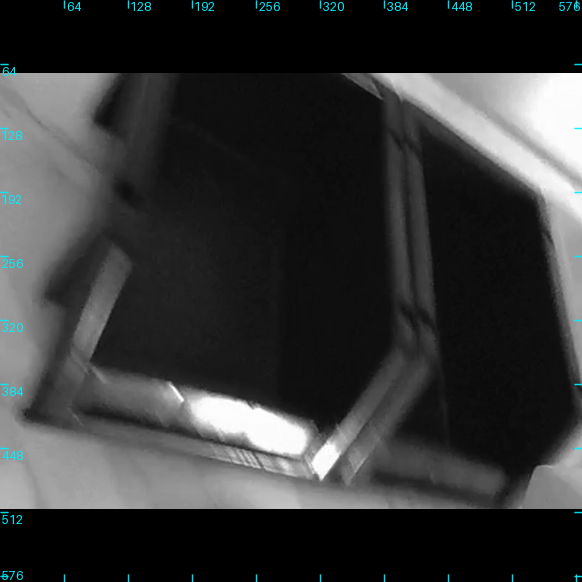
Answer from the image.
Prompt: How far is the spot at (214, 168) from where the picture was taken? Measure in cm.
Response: 29.4

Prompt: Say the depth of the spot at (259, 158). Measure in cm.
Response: 31.4

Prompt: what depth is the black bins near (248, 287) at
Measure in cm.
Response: 27.7

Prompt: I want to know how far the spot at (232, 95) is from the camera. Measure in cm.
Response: 28.8

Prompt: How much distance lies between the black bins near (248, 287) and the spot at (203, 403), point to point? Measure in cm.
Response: 9.5

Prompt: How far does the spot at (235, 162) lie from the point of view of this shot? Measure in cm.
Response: 30.5

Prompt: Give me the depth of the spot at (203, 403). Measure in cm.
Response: 19.1

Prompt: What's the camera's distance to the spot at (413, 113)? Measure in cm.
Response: 28.2

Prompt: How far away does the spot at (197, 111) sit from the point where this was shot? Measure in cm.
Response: 29.2

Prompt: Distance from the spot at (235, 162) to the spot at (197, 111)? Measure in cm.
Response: 3.2

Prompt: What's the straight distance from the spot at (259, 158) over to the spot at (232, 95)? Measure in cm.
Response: 3.8

